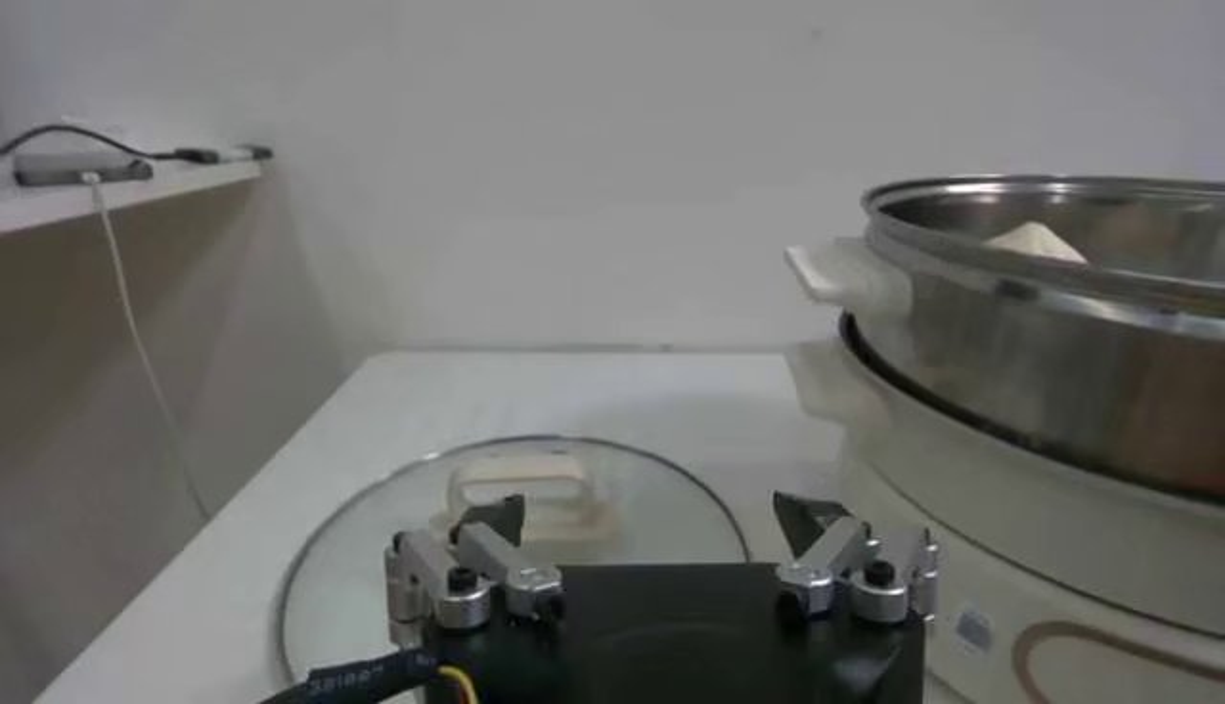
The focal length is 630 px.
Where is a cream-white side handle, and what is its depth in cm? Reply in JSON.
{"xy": [848, 280], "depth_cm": 28.7}
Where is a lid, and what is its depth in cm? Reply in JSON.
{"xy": [588, 481], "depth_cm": 37.2}
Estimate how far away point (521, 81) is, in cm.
60.3
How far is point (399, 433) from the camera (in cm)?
53.8
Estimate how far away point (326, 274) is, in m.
0.684
